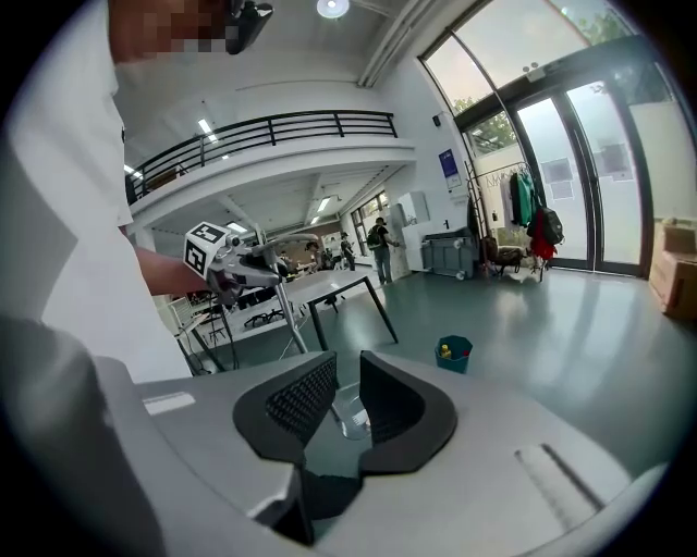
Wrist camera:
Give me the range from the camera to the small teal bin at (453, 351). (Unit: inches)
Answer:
35.1
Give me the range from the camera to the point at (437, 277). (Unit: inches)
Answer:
106.7
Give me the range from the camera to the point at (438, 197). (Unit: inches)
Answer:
105.9
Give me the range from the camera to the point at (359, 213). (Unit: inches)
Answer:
181.2
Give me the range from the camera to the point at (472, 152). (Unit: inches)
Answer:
78.1
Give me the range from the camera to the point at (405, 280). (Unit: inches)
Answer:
123.9
